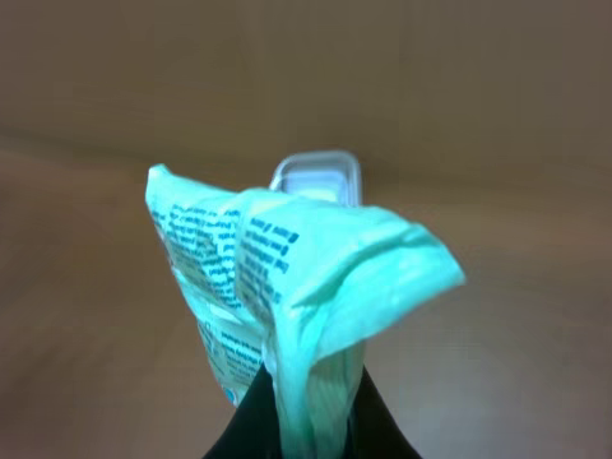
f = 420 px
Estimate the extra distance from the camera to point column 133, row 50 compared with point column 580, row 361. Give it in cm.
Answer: 5.8
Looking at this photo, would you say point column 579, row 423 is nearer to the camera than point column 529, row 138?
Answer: Yes.
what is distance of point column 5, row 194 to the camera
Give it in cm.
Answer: 61.0
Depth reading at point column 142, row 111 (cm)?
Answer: 51.0
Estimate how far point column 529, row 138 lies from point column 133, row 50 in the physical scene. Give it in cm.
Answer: 41.7
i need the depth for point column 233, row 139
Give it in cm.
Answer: 50.9
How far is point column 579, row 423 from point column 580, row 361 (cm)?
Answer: 5.6
